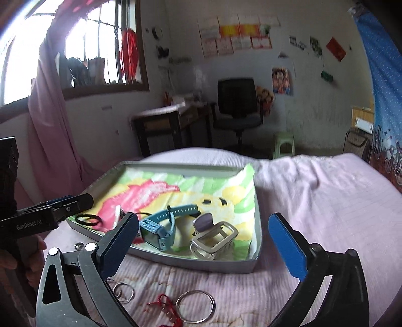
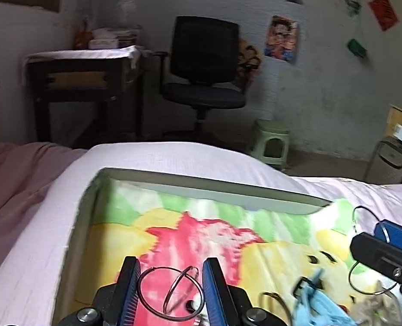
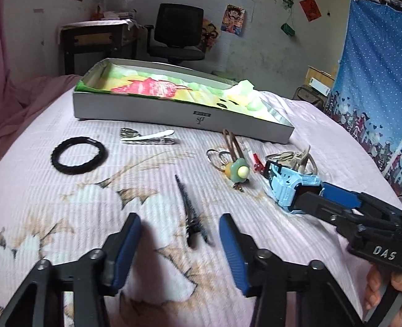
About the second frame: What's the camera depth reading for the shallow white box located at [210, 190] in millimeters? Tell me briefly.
Depth: 344 millimetres.

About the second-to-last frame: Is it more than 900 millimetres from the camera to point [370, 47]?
yes

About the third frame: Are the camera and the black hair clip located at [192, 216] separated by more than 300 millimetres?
no

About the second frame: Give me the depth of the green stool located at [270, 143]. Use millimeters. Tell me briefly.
About 1847 millimetres from the camera.

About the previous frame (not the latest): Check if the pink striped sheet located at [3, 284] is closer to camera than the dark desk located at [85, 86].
yes

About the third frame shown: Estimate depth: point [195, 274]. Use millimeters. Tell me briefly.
101 millimetres.

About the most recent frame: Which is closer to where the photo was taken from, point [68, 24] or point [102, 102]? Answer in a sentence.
Point [102, 102] is nearer the lens.

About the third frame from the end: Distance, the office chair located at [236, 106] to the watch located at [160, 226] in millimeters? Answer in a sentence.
It's about 1766 millimetres.

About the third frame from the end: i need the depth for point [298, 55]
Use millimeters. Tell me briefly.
Depth: 1351 millimetres.

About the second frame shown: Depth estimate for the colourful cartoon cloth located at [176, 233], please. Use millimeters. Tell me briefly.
Estimated at 274 millimetres.

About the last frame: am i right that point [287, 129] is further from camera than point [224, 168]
yes

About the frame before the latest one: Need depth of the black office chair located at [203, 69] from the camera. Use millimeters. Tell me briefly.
Depth: 1753 millimetres.

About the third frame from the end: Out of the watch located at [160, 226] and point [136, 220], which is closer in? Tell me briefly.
Closer: point [136, 220]

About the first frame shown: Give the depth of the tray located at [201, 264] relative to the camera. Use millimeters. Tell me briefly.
Around 155 millimetres.

